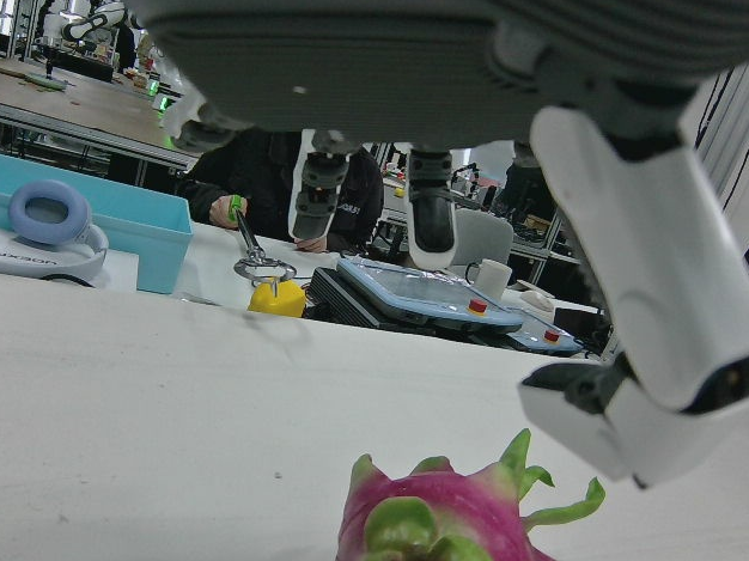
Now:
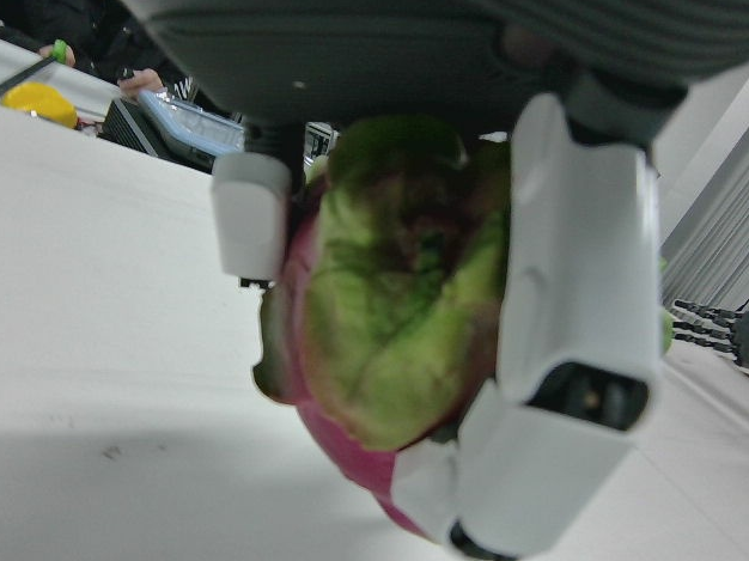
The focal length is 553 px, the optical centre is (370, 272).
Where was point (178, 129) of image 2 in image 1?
[388, 294]
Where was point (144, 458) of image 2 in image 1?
out of view
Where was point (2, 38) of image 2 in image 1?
[194, 219]
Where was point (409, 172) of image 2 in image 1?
out of view
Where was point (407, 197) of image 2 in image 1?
out of view
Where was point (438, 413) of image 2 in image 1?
out of view
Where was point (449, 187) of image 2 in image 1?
out of view
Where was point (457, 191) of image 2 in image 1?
out of view
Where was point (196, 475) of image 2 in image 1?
out of view
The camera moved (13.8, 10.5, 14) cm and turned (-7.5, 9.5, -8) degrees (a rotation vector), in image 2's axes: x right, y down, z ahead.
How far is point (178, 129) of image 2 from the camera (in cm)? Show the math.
In image 1: (388, 294)
Lens distortion: small
With the camera's turn undone = (388, 294) rotated by (7.5, -9.5, 8) degrees = (298, 217)
Disparity in x = 298 - 178 = 120 px
Pixels from centre = 298 - 370 = -72 px
Depth = (focal length * move right - pixels from centre * move ahead) / disparity = (553 * 13.8 - (-72) * 14) / 120 = (7631.4 - (-1008)) / 120 = 8639.4 / 120 = 72.0 cm
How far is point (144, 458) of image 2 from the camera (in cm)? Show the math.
In image 1: out of view, so can't triangulate
Depth ~ 24.4 cm
